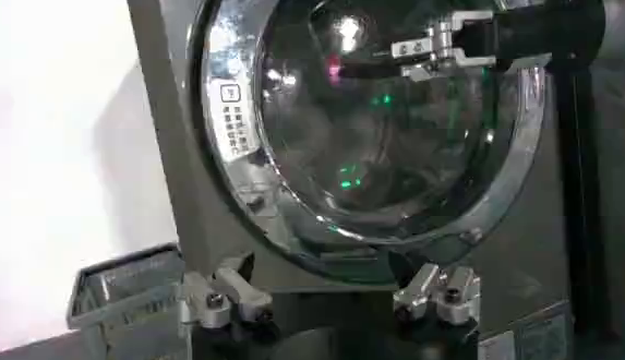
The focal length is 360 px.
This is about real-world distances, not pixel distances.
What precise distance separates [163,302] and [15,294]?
54.6 centimetres

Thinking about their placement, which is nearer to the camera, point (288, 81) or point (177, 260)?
point (288, 81)

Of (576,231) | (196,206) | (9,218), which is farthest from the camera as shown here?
(9,218)

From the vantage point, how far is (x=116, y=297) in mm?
1046

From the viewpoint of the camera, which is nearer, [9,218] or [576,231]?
[576,231]

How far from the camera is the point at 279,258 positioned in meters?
0.521

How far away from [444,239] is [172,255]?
2.842 feet

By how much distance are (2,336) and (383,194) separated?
45.66 inches

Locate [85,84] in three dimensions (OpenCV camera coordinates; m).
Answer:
(-0.645, -0.271, 1.003)

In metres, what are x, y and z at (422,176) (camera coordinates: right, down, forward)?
(0.173, -0.006, 0.571)

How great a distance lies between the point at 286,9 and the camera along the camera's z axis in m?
0.497

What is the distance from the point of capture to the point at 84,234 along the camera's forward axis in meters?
1.055

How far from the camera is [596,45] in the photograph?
344mm

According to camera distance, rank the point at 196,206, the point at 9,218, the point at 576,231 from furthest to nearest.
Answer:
the point at 9,218 > the point at 576,231 > the point at 196,206

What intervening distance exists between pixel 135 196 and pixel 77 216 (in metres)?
0.164

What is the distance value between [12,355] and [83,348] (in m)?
0.203

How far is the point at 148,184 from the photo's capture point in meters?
1.109

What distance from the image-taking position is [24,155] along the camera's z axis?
966 millimetres

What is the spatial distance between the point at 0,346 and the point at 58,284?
0.715 feet

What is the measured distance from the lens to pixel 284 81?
0.533 meters

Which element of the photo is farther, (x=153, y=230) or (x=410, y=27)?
(x=153, y=230)

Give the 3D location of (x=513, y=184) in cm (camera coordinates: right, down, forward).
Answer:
(29.8, 0.7, 53.8)

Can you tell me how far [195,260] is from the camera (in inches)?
19.90
